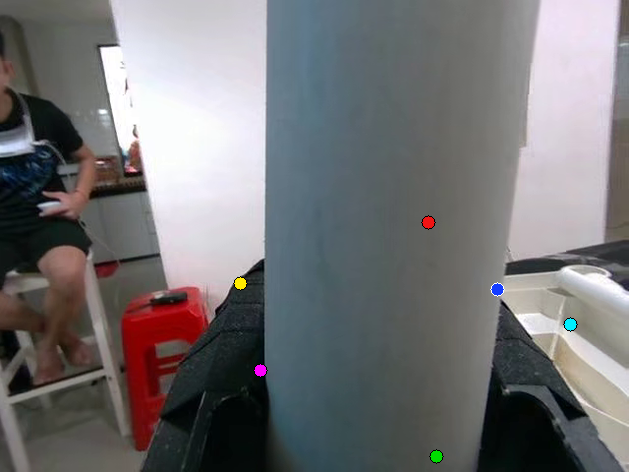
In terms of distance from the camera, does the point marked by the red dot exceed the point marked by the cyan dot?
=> No
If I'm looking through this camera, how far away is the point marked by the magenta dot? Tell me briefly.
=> Roughly 6 cm.
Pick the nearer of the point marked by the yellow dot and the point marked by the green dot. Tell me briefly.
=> It looks like the point marked by the green dot is nearer.
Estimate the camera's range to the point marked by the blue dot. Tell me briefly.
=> Roughly 6 cm.
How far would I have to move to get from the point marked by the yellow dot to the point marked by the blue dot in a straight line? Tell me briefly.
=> Around 5 cm.
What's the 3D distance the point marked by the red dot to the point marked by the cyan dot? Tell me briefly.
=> Close to 43 cm.
